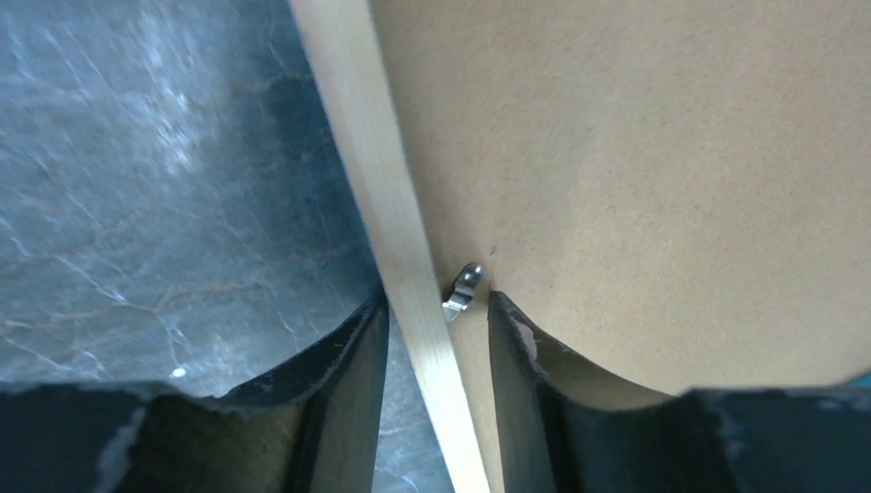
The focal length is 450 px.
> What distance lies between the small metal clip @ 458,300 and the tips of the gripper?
0.7 centimetres
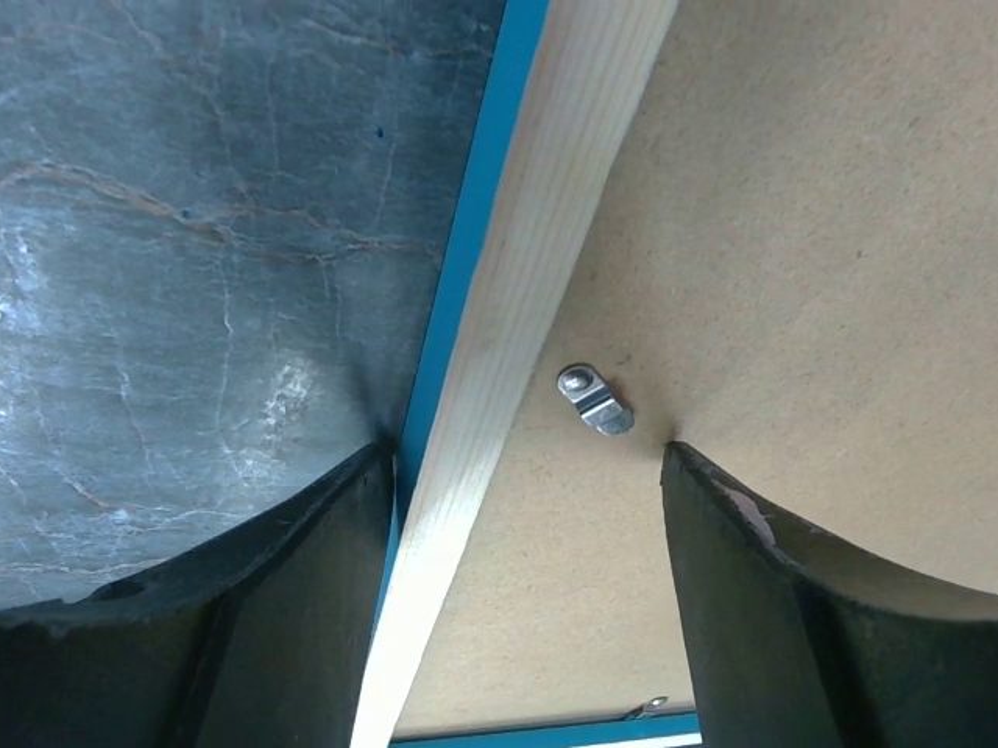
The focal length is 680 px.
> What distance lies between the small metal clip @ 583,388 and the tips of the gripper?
2.3 centimetres
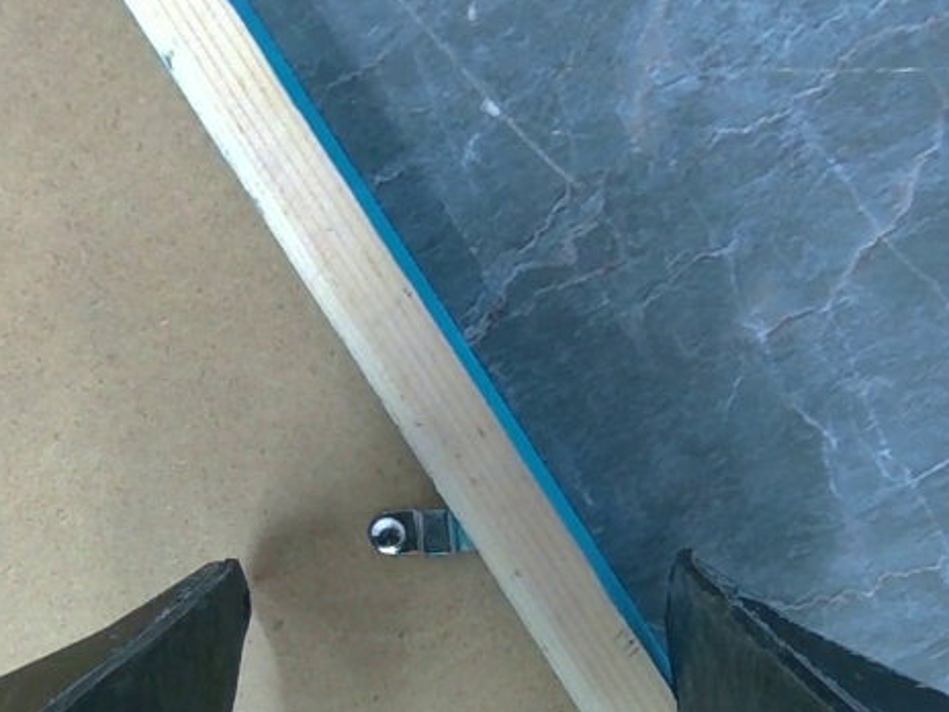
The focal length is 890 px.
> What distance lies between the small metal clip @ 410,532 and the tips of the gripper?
1.1 centimetres
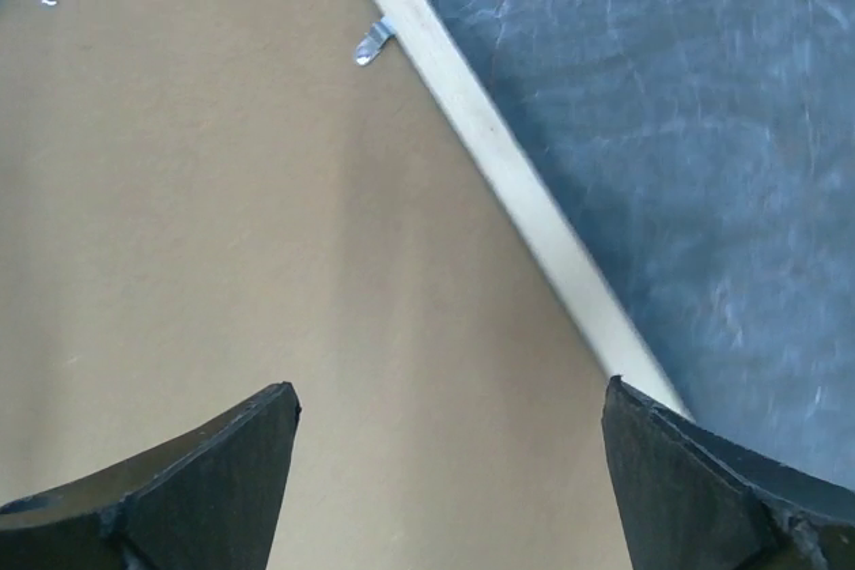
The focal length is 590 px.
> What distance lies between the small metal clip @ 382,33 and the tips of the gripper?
15.0 centimetres
